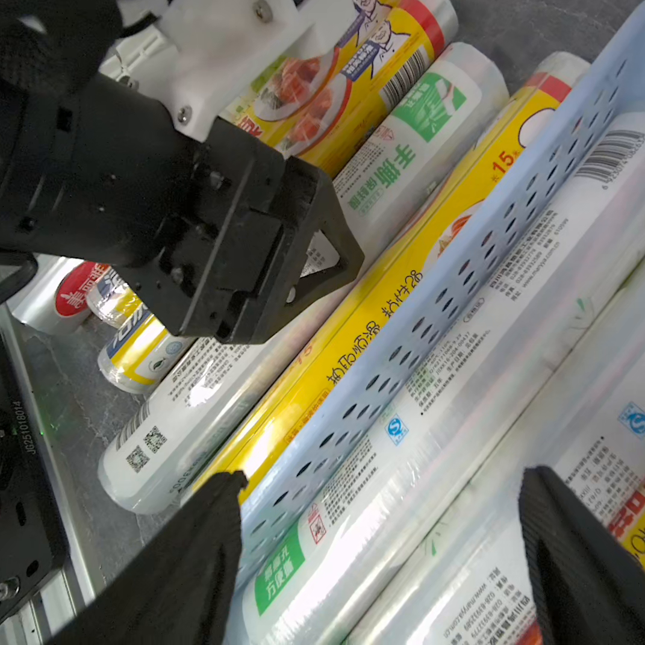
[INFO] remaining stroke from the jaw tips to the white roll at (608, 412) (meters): 0.059
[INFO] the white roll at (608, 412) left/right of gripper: right
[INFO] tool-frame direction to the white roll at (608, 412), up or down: down
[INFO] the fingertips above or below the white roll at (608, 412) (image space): below
